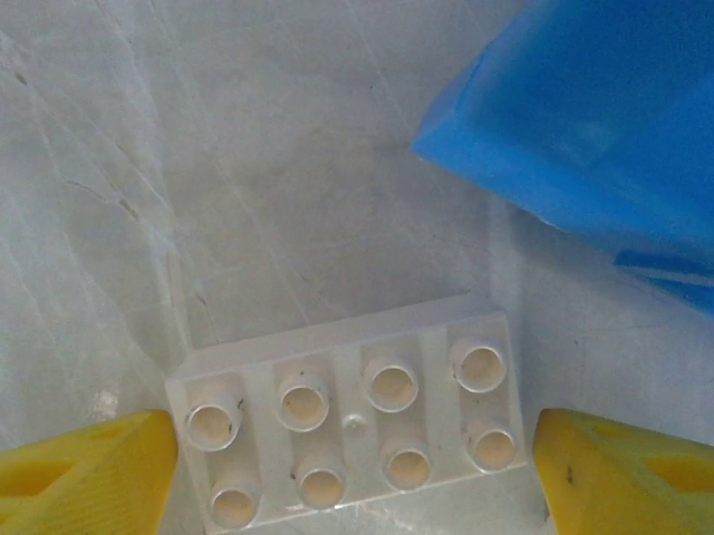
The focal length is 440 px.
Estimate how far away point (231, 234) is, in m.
0.093
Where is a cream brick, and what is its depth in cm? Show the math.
Location: (345, 440)
Edges: (179, 451), (518, 381)
Size in pixels = sqrt((518 - 179)^2 + (451 - 381)^2) = 346 px
Real size: about 6.4 cm
Depth = focal length * real size / size in pixels = 440 * 6.4 / 346 = 8.1 cm
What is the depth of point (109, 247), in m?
0.092
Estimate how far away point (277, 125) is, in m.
0.091
